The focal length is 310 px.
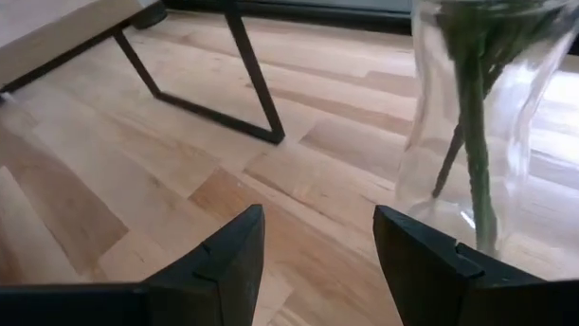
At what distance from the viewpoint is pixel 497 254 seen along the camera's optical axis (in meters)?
0.160

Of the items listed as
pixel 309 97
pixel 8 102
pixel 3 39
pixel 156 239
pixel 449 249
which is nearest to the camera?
pixel 449 249

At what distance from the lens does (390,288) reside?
0.300ft

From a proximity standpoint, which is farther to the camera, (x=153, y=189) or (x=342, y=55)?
(x=342, y=55)

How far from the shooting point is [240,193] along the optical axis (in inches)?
9.25

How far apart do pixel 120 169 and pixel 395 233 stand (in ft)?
0.931

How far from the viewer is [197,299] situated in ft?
0.164

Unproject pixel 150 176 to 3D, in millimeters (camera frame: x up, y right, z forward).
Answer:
(-12, -125, 277)

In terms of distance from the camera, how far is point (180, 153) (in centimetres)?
28.8

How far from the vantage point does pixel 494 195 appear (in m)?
0.180

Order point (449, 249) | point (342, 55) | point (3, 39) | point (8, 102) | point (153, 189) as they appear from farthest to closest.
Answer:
point (8, 102)
point (342, 55)
point (153, 189)
point (3, 39)
point (449, 249)

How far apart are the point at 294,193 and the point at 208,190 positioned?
72 millimetres

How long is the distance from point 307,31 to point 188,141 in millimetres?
213

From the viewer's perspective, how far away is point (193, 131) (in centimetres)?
30.6

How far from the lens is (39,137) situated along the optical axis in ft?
1.246

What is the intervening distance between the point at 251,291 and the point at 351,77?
258 millimetres

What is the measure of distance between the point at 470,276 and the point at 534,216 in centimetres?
15.0

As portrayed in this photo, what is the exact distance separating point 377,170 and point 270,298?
0.112m

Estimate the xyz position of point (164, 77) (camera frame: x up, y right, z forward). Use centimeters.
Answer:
(11.4, -16.6, 40.7)

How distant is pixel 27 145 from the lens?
372 mm

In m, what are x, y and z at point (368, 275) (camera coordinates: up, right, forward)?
(-0.063, 0.044, 0.170)

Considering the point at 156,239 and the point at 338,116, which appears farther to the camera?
the point at 338,116

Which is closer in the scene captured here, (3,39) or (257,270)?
(257,270)
